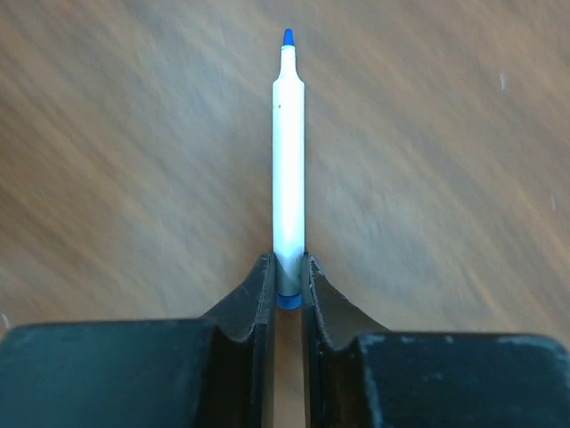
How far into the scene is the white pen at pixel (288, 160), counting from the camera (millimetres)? Around 139 millimetres
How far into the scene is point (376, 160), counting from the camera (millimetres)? Around 149 millimetres
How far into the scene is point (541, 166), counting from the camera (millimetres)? Around 153 millimetres
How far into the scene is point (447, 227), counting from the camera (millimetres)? Around 154 millimetres
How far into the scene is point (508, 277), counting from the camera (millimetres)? Around 158 millimetres
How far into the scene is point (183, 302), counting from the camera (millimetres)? Around 153 millimetres
